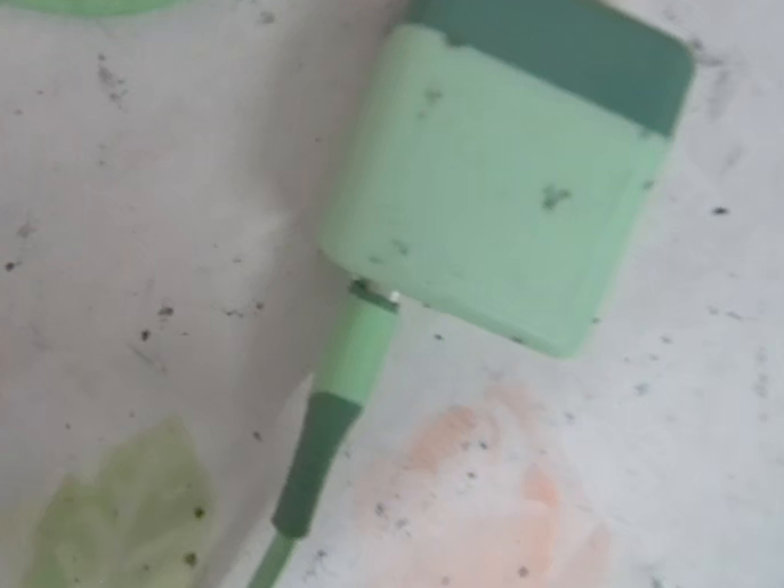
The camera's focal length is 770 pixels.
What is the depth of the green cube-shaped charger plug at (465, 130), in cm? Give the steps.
Real size ~ 4.1 cm
Edges: (369, 91), (643, 204)
Size in the image = sqrt((643 - 369)**2 + (204 - 91)**2) = 296 px
Distance from the camera = focal length * real size / size in the image = 770 * 4.1 / 296 = 10.7 cm
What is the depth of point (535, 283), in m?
0.108
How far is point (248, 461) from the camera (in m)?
0.130
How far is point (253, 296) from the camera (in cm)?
12.9
